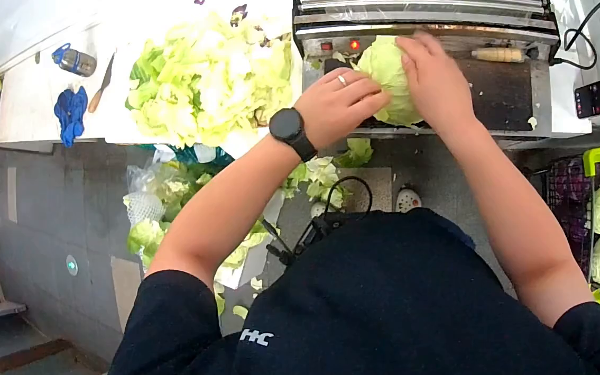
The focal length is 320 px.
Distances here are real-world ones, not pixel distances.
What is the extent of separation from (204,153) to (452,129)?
1.073m

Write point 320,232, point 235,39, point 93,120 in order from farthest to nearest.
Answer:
point 93,120, point 235,39, point 320,232

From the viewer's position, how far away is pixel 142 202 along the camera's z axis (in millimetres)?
1201

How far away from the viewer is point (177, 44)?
700 mm

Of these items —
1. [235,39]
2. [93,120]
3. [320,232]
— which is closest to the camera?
[320,232]

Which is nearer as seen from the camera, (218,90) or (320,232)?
(320,232)

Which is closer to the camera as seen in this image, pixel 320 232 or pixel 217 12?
pixel 320 232

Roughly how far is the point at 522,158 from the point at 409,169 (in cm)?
57.6

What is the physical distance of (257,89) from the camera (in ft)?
2.229

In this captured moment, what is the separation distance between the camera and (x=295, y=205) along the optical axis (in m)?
1.568

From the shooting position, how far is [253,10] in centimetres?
69.7

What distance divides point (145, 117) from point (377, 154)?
101.9cm

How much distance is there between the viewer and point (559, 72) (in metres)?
0.528

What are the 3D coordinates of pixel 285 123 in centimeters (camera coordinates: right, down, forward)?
(-2.0, -8.4, 42.0)

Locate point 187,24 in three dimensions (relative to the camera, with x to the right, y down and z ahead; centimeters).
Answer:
(-30.3, -41.7, 73.3)

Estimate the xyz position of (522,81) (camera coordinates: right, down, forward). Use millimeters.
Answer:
(404, -182, 461)

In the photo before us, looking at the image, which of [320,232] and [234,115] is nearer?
[320,232]

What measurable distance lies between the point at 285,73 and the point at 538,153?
136.1 cm

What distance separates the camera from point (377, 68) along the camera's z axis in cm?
42.0

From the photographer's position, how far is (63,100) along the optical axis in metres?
0.950

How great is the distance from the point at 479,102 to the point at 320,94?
0.301 meters

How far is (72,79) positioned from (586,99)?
162.8cm

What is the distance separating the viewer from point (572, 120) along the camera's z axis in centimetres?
52.2
